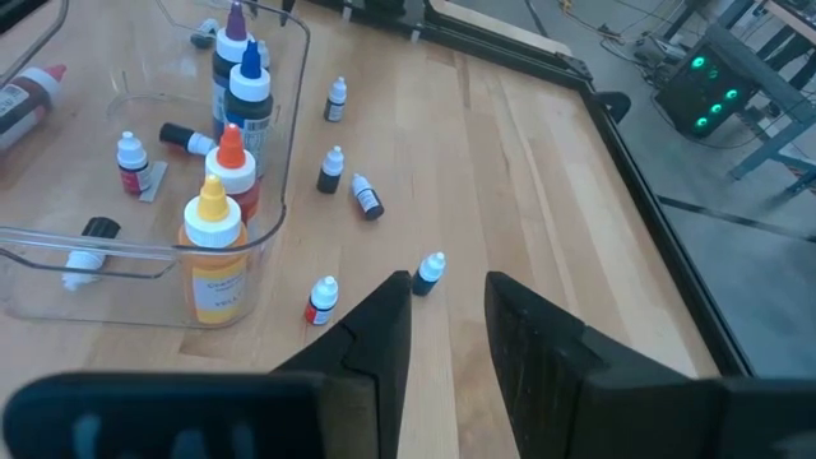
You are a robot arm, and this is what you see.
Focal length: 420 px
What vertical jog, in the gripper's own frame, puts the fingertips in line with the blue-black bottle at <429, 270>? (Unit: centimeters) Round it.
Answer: down 9 centimeters
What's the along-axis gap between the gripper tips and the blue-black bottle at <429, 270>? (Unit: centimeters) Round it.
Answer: roughly 19 centimeters
